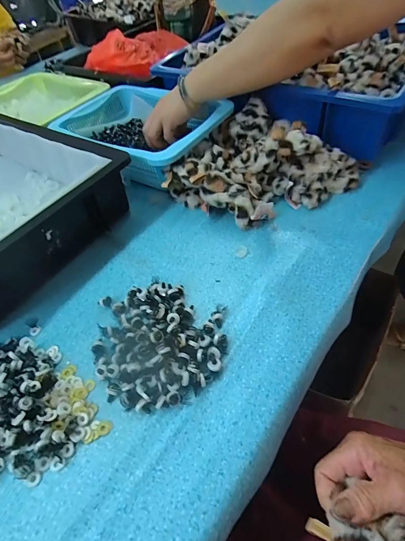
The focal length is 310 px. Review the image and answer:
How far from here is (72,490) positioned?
0.255 meters

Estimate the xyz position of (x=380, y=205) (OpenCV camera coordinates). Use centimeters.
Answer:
(25.0, -9.1, 42.9)

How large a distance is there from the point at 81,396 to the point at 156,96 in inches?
21.31

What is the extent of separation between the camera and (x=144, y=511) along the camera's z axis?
240mm

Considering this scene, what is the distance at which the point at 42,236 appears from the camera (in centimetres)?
37.1

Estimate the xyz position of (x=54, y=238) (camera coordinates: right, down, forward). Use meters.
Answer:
(-0.186, -0.040, 0.386)

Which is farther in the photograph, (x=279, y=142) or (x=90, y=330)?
(x=279, y=142)

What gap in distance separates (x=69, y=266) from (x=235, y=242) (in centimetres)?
22.9

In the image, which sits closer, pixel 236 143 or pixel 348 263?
pixel 348 263

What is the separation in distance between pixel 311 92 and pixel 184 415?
448mm

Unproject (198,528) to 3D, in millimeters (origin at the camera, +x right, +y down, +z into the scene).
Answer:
(-3, 193, 229)

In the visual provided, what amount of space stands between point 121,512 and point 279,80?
0.535 m

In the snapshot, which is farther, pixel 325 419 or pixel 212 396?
pixel 325 419

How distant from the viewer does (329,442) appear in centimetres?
38.3

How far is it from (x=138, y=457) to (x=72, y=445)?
6.1cm

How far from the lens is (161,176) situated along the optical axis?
1.528 ft

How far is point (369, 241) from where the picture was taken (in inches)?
15.05

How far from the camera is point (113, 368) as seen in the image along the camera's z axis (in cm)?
30.8

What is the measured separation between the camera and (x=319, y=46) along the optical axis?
15.34 inches

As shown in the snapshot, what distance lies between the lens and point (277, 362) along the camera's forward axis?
0.301 meters

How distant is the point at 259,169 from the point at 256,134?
3.34 inches

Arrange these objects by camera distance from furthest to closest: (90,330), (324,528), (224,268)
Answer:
(224,268) > (90,330) > (324,528)

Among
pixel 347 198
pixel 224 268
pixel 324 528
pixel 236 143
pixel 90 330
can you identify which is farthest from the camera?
pixel 236 143
